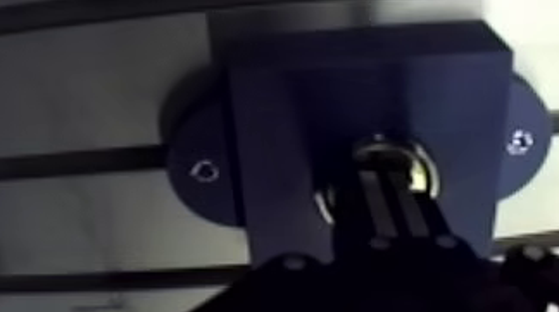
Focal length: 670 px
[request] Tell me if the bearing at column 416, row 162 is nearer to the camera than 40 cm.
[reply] Yes
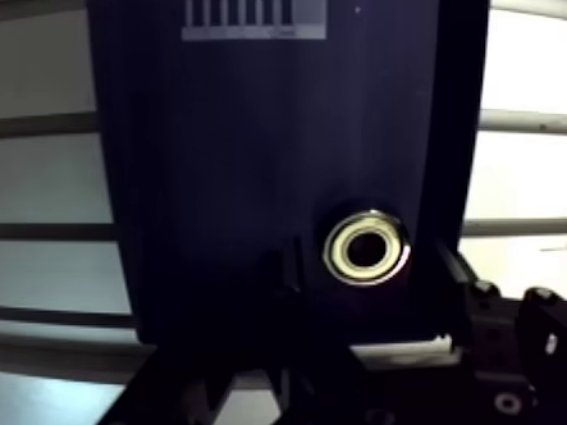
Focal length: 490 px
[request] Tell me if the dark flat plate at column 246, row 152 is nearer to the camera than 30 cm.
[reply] Yes
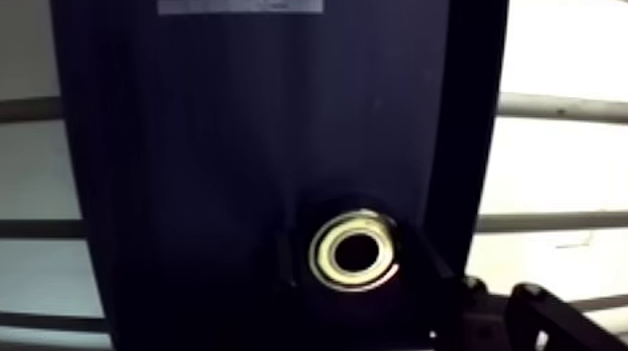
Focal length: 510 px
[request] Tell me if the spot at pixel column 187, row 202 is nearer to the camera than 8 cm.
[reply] No
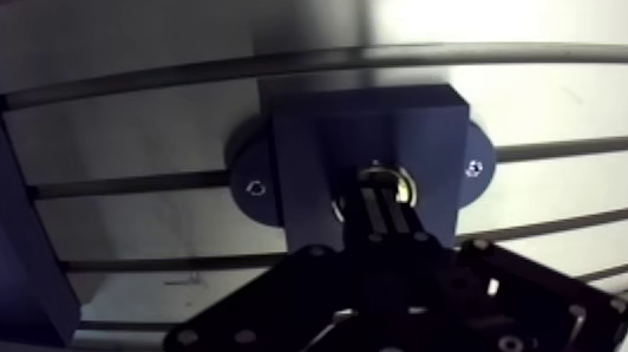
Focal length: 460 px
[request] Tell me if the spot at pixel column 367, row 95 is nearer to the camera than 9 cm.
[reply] No
